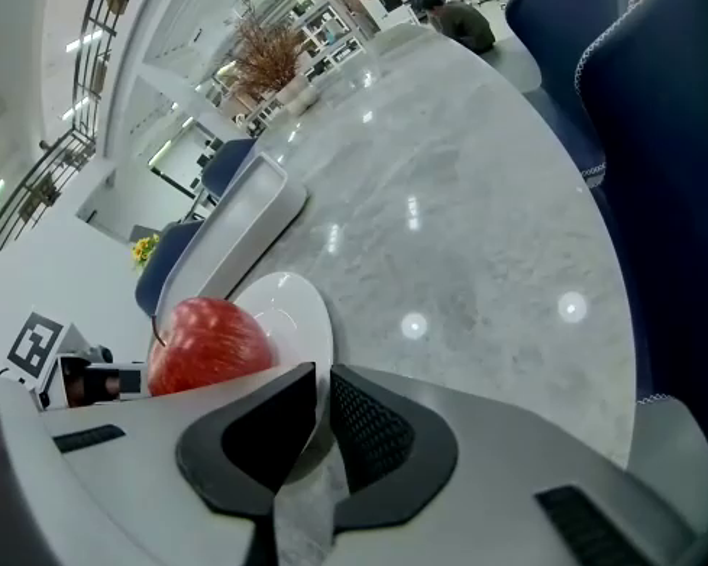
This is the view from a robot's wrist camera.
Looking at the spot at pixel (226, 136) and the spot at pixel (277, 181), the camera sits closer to the spot at pixel (277, 181).
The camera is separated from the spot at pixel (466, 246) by 11.0 centimeters.
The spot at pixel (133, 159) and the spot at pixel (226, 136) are 351.5 centimeters apart.
